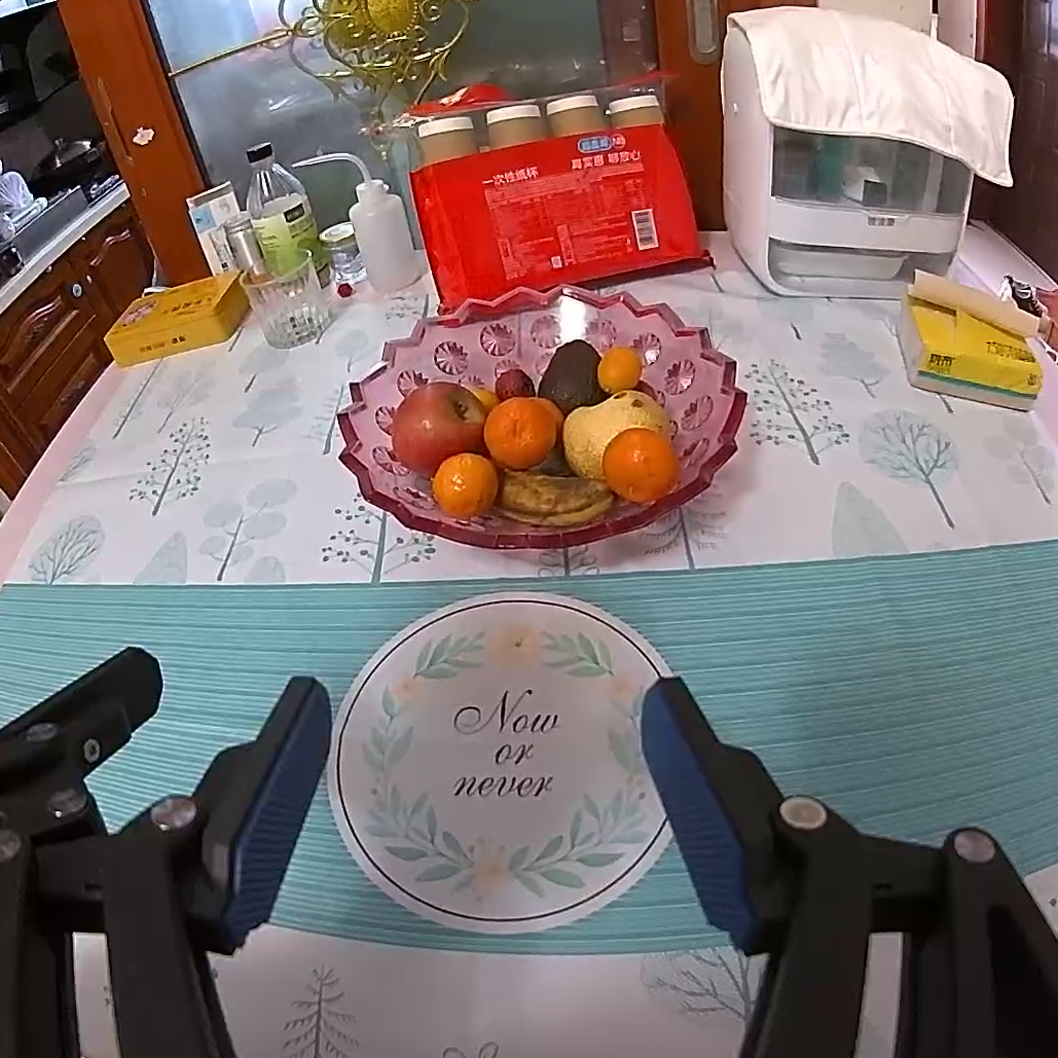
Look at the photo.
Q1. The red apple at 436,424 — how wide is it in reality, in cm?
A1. ~6.7 centimetres

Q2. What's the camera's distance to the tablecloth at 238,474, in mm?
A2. ~518 millimetres

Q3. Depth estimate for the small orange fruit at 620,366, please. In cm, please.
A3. ~41.9 centimetres

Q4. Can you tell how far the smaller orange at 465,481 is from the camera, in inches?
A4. ~15.0 inches

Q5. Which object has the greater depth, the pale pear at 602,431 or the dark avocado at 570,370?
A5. The dark avocado

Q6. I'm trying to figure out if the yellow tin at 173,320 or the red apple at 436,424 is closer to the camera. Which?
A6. The red apple

